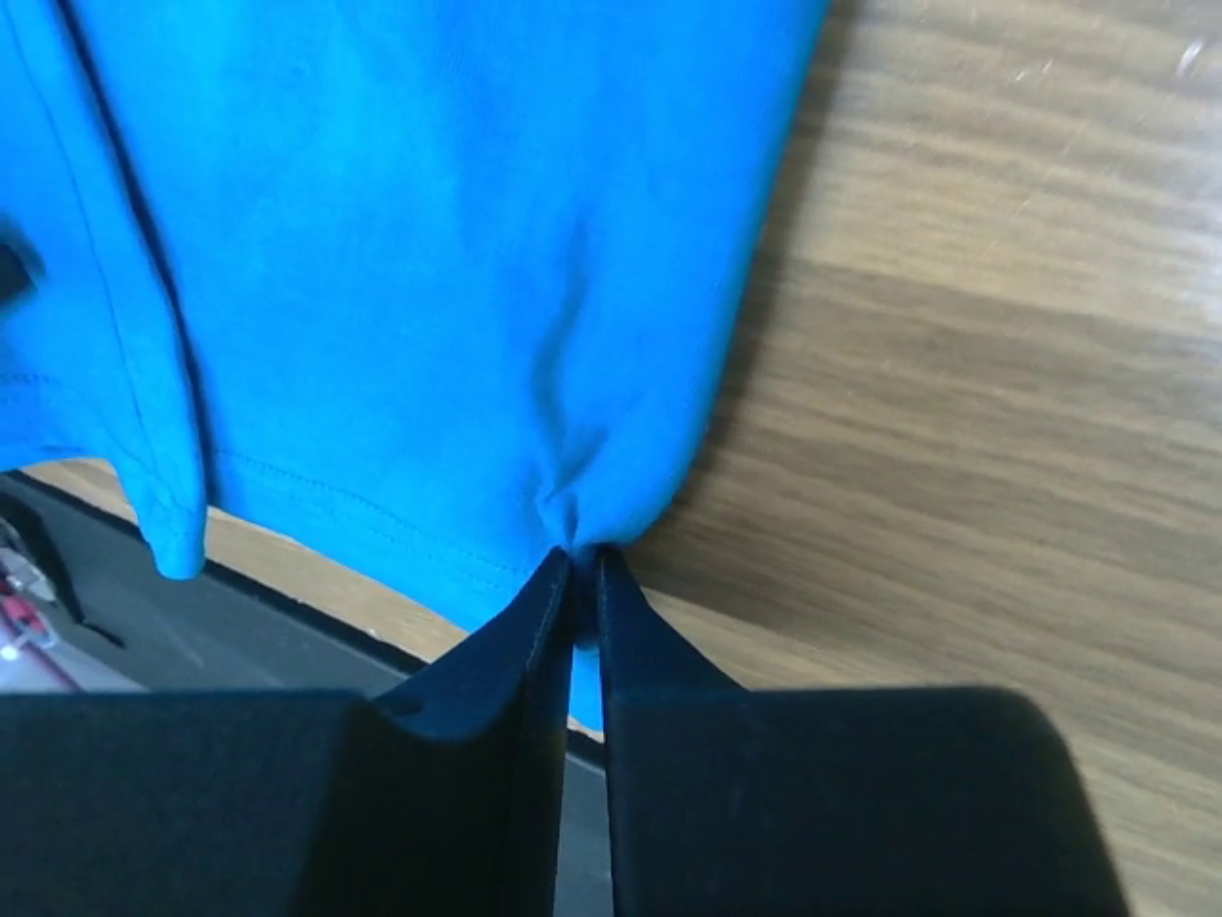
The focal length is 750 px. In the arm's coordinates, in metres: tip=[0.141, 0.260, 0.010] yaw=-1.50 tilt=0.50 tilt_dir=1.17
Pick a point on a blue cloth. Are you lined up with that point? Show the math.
Blue cloth: at (388, 295)
Spot straight below the gripper: (588, 557)
Gap right in the image ≈ -0.038 m
Gap up in the image ≈ 0.051 m
Image right, in the arm's axes = (cos(yaw), sin(yaw)) = (cos(-1.50), sin(-1.50)) = (0.071, -0.997)
Image up, in the arm's axes = (-sin(yaw), cos(yaw)) = (0.997, 0.071)
Move = gap right × image right + gap up × image up = -0.038 × (0.071, -0.997) + 0.051 × (0.997, 0.071) = (0.048, 0.042) m
Target = tip + move = (0.141, 0.260) + (0.048, 0.042) = (0.189, 0.302) m
Length of the move = √(0.048² + 0.042²) = 0.064 m
Lined up (within 0.02 m)? 0.064 ≥ 0.02, so no
